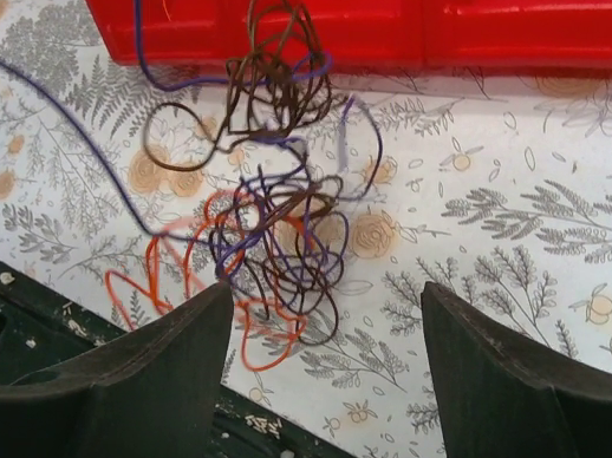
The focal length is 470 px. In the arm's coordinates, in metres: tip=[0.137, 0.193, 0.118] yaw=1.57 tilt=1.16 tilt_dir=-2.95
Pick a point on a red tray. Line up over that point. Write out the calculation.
Red tray: pixel (417, 0)
Spot straight below the gripper: (412, 318)
Gap right in the picture ≈ 0.023 m
Gap up in the picture ≈ 0.149 m
Picture right, in the arm's axes = (cos(yaw), sin(yaw)) = (cos(1.57), sin(1.57)) = (0.001, 1.000)
Picture up, in the arm's axes = (-sin(yaw), cos(yaw)) = (-1.000, 0.001)
Move = gap right · picture right + gap up · picture up = 0.023 · (0.001, 1.000) + 0.149 · (-1.000, 0.001) = (-0.149, 0.023) m
New position = tip + move = (0.137, 0.193) + (-0.149, 0.023) = (-0.012, 0.216) m
Distance to move = √((-0.149)² + 0.023²) = 0.151 m
Already lined up (within 0.02 m)? 0.151 ≥ 0.02, so no
